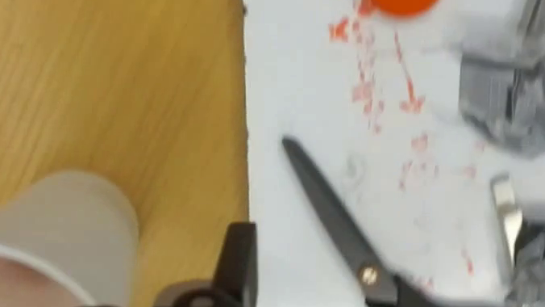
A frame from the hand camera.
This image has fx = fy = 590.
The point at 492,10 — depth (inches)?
Roughly 10.6 inches
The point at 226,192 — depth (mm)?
Roughly 300 millimetres
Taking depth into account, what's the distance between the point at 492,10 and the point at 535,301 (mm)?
Roughly 157 millimetres
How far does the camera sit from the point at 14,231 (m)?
Roughly 0.196 metres
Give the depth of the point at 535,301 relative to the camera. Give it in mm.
Roughly 311 millimetres
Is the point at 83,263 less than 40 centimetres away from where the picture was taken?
Yes
